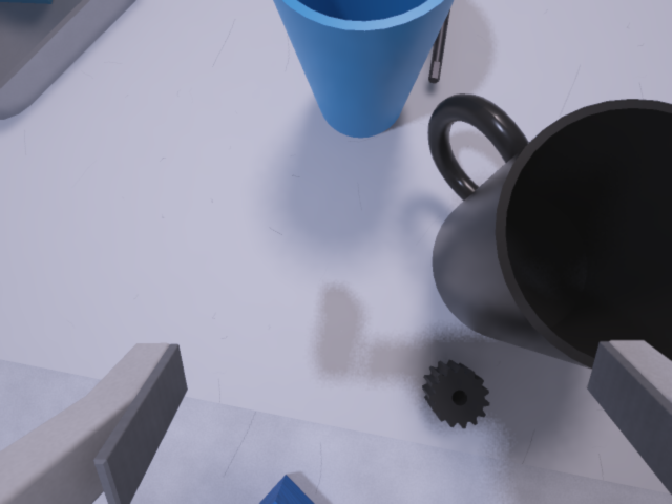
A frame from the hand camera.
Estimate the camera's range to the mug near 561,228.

21.9cm

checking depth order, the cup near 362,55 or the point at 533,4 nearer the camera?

The cup near 362,55

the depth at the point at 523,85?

23.3cm

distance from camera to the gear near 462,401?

19.8cm

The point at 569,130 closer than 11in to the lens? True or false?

True

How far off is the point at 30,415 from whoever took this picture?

22.8cm

